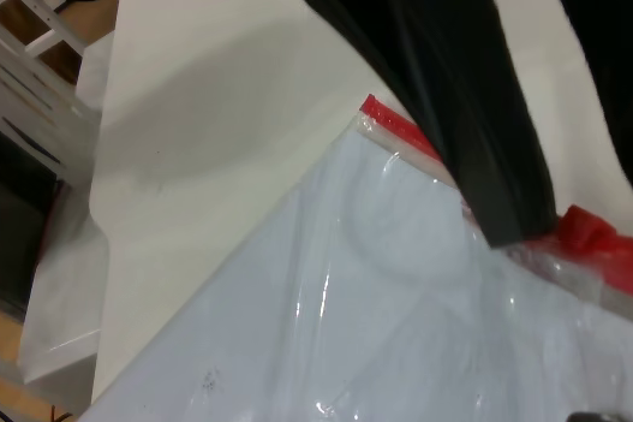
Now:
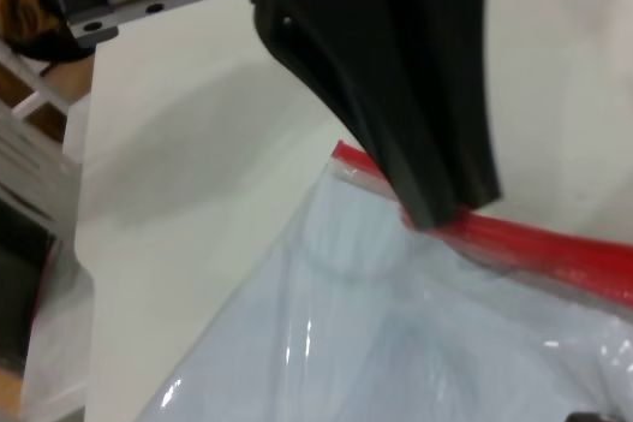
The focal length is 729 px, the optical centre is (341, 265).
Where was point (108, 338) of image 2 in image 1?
[120, 301]
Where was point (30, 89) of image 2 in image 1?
[45, 26]
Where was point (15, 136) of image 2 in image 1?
[27, 74]
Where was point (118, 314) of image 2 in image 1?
[131, 277]
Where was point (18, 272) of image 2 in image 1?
[23, 215]
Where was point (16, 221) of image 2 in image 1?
[24, 163]
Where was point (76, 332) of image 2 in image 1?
[79, 282]
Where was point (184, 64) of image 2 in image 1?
[215, 13]
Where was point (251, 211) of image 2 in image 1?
[281, 179]
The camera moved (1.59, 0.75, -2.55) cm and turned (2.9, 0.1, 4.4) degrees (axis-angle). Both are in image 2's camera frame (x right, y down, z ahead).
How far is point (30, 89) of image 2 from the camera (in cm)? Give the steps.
Same point in image 1: (45, 26)
Lens distortion: small
Without the rotation = (45, 26) rotated by (-2.9, -0.1, -4.4) degrees = (32, 89)
Disparity in x = 32 - 30 = 2 px, too small to triangulate
Depth by eye ≈ 136.0 cm
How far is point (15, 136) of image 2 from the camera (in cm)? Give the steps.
Same point in image 1: (27, 74)
Lens distortion: small
Without the rotation = (27, 74) rotated by (-2.9, -0.1, -4.4) degrees = (17, 137)
Disparity in x = 17 - 15 = 2 px, too small to triangulate
Depth by eye ≈ 107.3 cm
